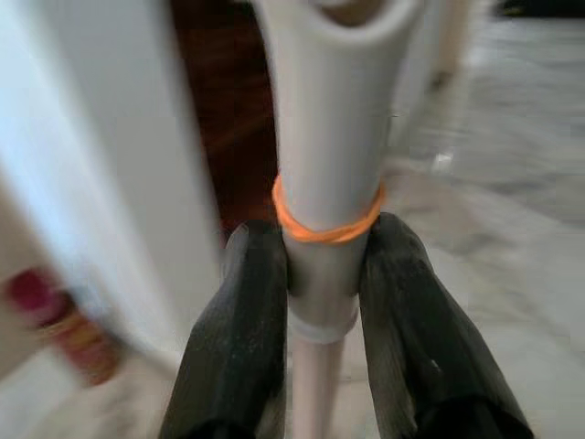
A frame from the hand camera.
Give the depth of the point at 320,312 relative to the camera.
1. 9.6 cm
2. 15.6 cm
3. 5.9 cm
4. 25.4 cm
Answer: 1.
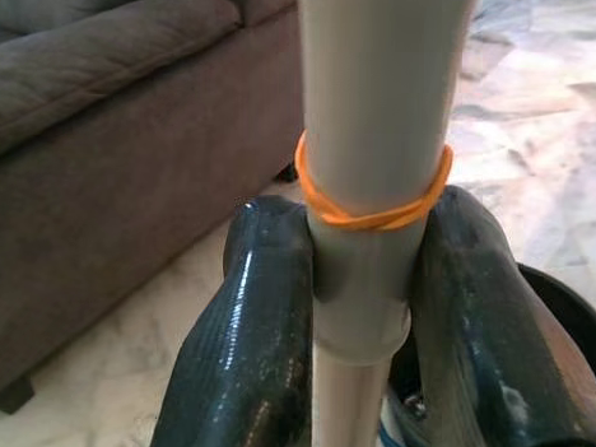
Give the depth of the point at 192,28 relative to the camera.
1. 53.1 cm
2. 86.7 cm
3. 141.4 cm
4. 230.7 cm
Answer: 2.
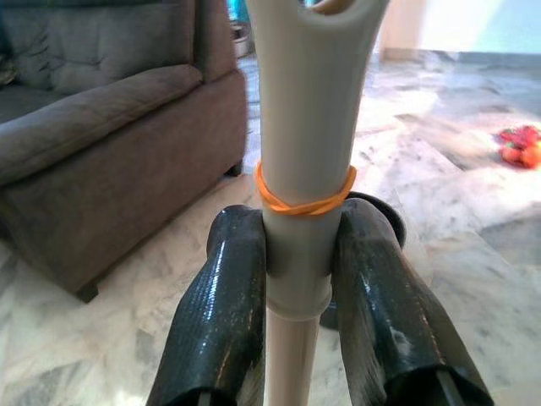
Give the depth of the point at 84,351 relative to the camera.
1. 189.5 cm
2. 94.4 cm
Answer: 2.
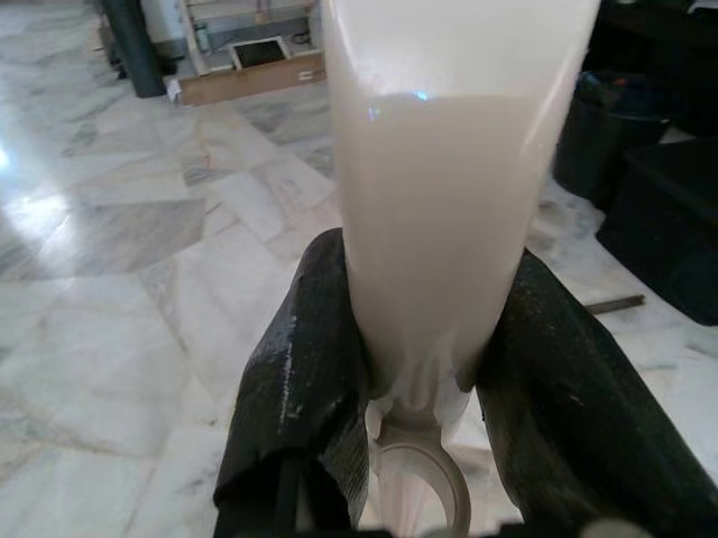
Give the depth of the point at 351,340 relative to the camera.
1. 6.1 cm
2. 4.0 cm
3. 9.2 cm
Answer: 1.
